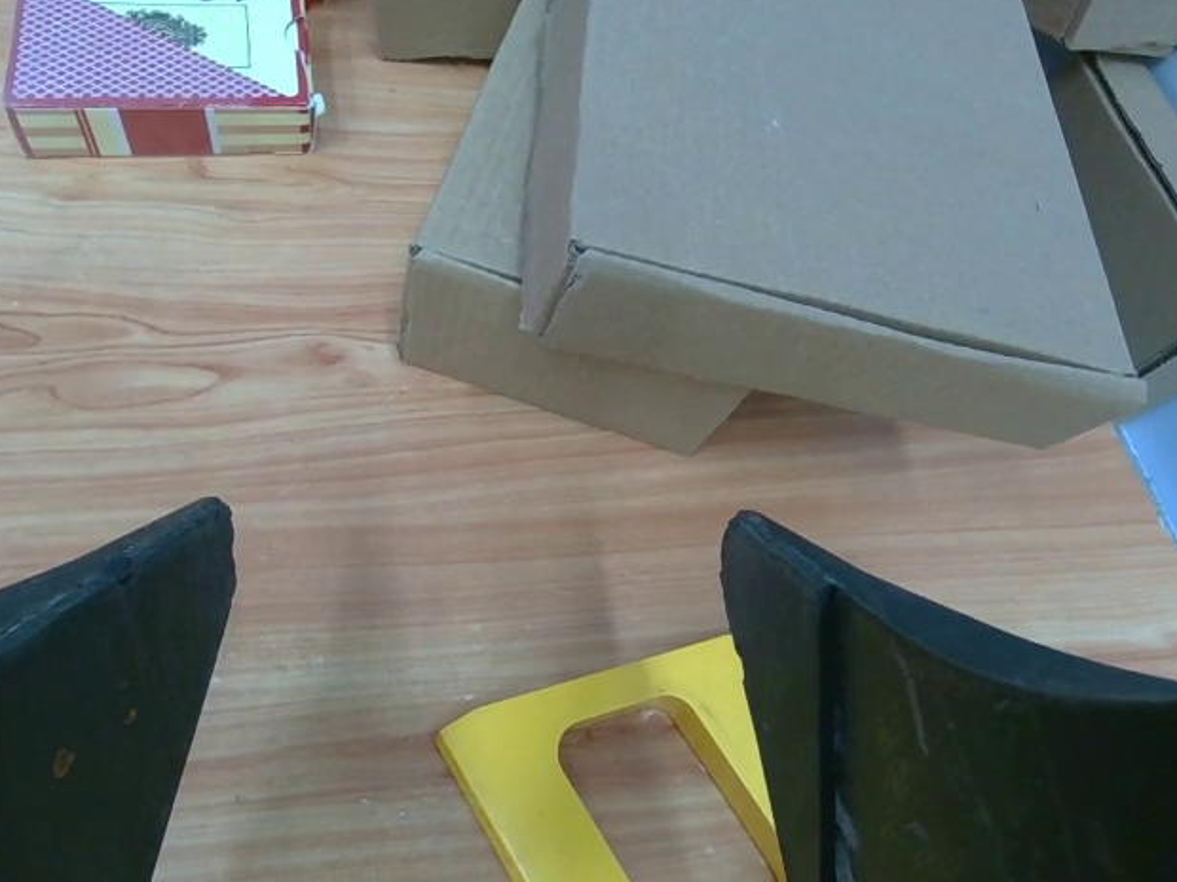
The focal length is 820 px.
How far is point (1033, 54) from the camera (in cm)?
23.0
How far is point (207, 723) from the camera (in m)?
0.188
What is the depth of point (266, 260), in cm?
25.3
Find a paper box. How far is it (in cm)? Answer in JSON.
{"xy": [1113, 10], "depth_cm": 30.1}
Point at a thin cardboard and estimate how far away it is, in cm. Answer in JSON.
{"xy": [805, 222], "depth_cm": 17.9}
